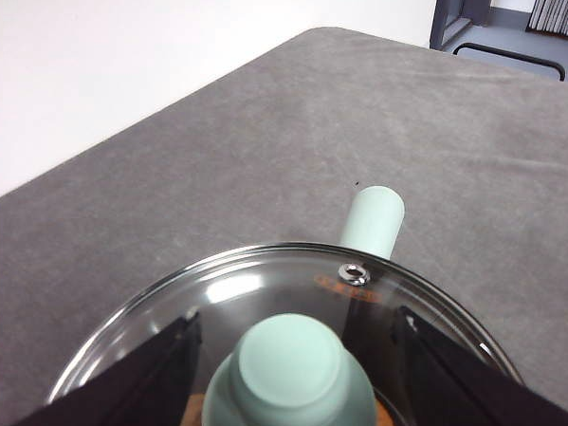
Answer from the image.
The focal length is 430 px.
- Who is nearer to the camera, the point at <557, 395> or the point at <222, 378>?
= point at <222, 378>
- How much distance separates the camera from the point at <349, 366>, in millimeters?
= 117
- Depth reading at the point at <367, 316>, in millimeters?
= 178
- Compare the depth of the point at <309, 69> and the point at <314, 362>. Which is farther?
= point at <309, 69>
